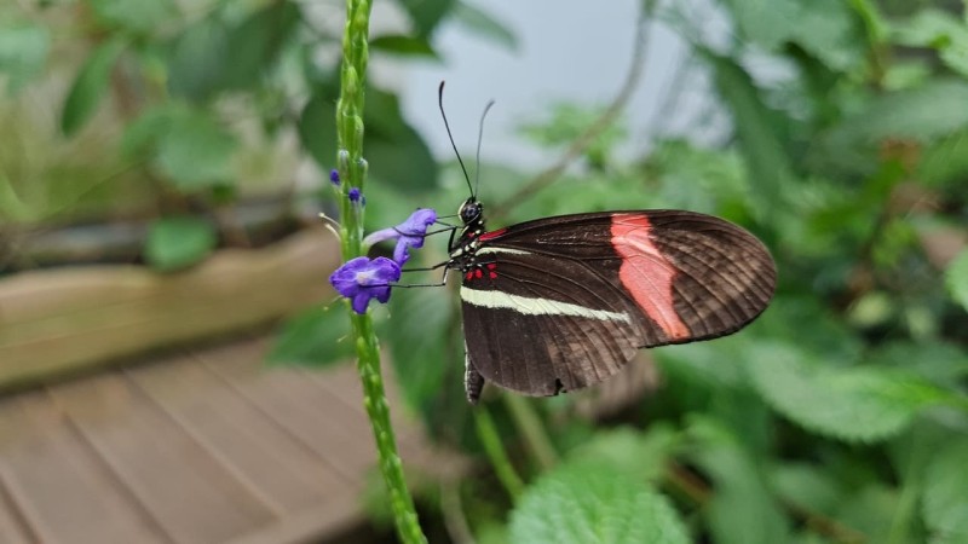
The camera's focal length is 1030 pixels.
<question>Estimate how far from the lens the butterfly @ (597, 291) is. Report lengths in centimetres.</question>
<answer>13.5 cm</answer>
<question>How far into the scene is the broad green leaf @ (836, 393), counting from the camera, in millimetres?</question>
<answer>196 mm</answer>
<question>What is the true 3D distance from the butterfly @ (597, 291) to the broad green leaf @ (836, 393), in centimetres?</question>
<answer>8.3 cm</answer>
